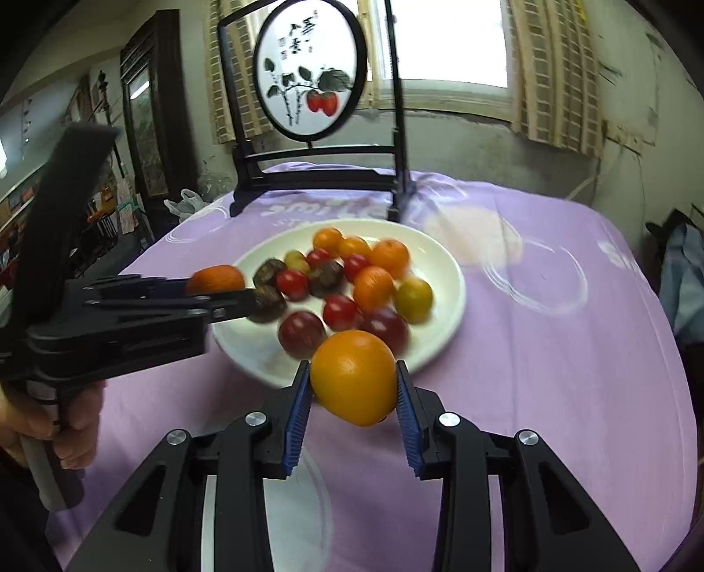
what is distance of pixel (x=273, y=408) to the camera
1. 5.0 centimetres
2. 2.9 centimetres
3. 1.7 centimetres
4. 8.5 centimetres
4
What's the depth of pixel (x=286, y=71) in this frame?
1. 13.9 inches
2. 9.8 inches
1
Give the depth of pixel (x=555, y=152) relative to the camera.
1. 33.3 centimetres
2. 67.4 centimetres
2
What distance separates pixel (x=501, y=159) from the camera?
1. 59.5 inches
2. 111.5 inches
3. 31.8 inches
3
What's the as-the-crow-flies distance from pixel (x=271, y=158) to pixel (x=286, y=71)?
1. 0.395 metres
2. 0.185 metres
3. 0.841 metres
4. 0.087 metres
2
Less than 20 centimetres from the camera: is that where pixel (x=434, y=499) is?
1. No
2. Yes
2
